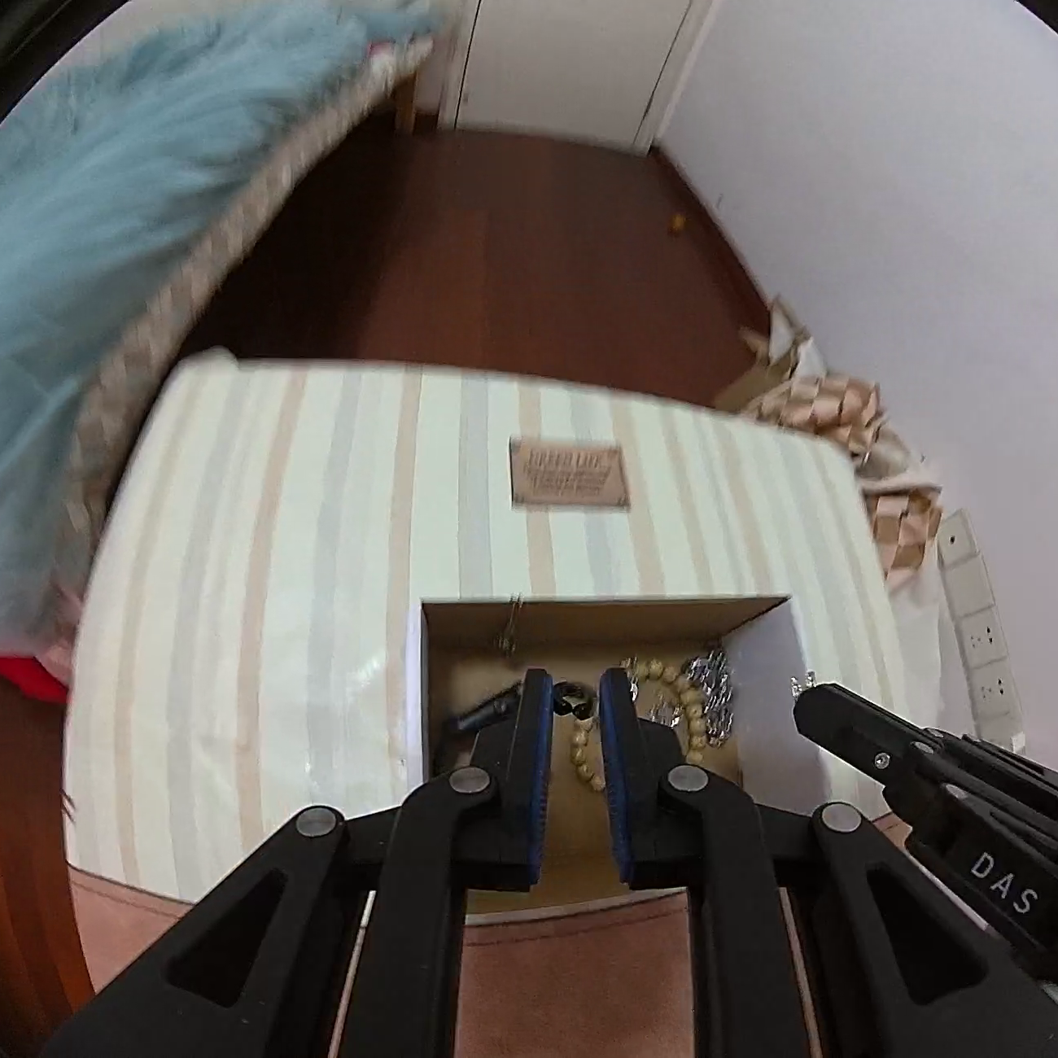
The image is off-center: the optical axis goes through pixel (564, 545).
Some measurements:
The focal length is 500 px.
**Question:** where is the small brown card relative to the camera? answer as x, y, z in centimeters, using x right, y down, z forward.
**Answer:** [-1.2, -4.8, 30.8]

